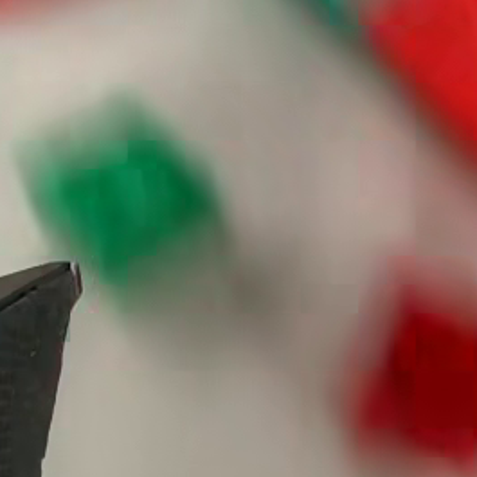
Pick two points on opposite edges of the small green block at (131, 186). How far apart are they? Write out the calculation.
Real span ≈ 3.5 cm
Edge pixels: (60, 232), (183, 153)
Span in pixels = √((183 − 60)² + (232 − 153)²) = 146 px
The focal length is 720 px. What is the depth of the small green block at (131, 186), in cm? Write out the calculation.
Distance = focal length × real span ÷ span in pixels = 720 × 3.5 ÷ 146 = 17.3 cm
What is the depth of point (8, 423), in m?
0.076
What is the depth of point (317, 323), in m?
0.162
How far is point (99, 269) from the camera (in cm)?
16.0
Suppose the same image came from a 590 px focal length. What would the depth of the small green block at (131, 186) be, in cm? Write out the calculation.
Distance = focal length × real span ÷ span in pixels = 590 × 3.5 ÷ 146 = 14.1 cm
